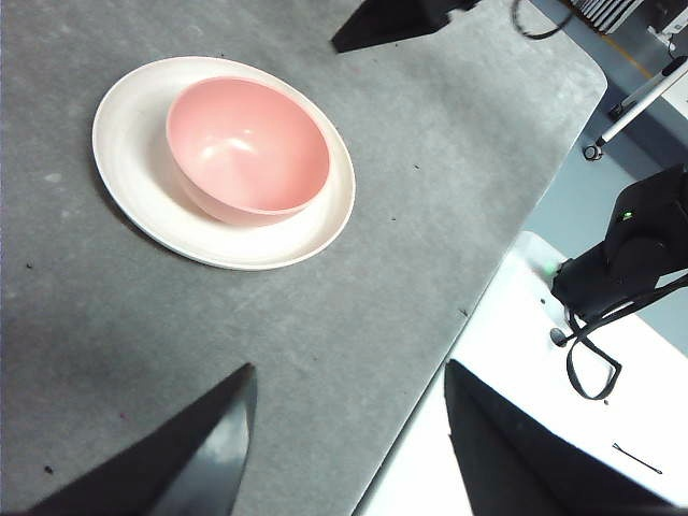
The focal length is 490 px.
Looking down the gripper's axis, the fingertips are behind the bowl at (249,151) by 0.31 metres.
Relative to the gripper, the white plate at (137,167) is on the left.
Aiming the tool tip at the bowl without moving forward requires 0.09 metres left and 0.01 metres up.
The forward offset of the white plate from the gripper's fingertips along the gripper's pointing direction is 0.26 metres.
